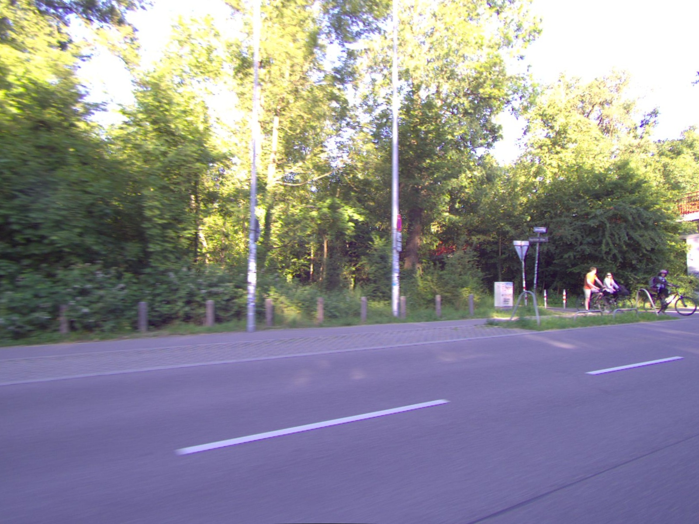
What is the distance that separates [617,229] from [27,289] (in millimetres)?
25352

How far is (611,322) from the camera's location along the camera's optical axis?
42.0 ft

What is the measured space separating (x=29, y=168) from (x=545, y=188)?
2853 centimetres

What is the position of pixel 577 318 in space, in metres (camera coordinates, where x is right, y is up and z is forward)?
(6.59, -1.60, 12.83)

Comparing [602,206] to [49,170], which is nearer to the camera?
[49,170]

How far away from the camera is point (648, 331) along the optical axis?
437 inches

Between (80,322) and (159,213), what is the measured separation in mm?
3446

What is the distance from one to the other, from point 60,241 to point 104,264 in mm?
1535

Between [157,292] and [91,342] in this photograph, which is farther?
[157,292]

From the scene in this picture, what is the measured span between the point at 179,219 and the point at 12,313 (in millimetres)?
6287

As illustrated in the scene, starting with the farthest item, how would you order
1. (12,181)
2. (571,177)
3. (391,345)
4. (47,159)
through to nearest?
1. (571,177)
2. (47,159)
3. (12,181)
4. (391,345)

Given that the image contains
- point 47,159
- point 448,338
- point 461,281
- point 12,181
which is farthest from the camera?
point 461,281

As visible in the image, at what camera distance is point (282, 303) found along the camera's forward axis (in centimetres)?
1281

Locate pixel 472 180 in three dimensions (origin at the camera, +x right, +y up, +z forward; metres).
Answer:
(6.38, 4.08, 22.93)

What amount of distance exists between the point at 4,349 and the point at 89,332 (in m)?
1.83

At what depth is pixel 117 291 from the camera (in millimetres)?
9364

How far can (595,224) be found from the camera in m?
27.0

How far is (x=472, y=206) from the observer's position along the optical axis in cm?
2667

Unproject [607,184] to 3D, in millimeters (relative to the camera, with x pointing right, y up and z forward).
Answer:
(14299, 4166, 24694)

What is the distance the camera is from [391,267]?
1517 centimetres

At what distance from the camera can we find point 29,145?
10.4 m

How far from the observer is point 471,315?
15722 mm
